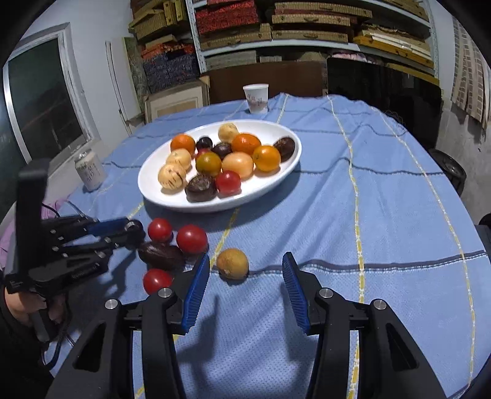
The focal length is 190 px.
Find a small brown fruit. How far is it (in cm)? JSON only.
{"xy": [232, 263], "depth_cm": 15.2}
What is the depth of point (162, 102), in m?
1.291
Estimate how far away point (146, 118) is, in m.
1.379
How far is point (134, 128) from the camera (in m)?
1.358
